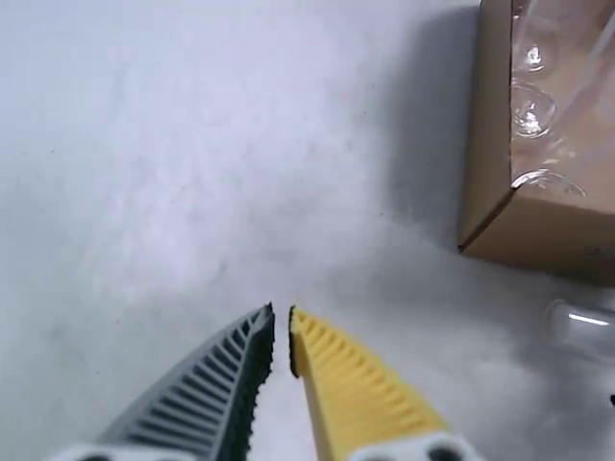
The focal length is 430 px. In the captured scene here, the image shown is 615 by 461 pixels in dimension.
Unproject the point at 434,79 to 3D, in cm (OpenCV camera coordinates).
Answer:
(6.3, -7.6, 21.7)

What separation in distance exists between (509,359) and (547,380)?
0.015m

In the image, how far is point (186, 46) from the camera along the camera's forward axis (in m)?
0.212

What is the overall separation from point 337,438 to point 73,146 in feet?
0.551

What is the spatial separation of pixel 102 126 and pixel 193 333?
102 millimetres

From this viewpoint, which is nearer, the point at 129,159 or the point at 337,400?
the point at 337,400

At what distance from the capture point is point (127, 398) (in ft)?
0.494

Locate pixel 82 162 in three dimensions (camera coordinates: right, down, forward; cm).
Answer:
(-9.6, -2.9, 18.5)

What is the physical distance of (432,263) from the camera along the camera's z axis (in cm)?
17.9

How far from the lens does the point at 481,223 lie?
0.155 metres

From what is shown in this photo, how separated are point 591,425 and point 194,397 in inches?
5.92

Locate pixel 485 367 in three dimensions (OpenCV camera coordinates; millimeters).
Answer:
(67, 51, 164)

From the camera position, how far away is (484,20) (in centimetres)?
21.8

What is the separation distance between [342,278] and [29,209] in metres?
0.129

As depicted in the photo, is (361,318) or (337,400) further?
(361,318)

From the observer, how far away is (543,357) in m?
0.168

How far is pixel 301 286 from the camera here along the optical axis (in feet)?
0.564

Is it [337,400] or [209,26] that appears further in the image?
[209,26]

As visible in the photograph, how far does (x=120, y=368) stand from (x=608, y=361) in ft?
0.604

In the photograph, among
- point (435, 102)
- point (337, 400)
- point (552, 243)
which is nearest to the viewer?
point (337, 400)

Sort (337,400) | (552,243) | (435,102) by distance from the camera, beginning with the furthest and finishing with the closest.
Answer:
(435,102)
(552,243)
(337,400)

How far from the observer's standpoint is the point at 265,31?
21.9 cm

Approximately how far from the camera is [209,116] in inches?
7.82
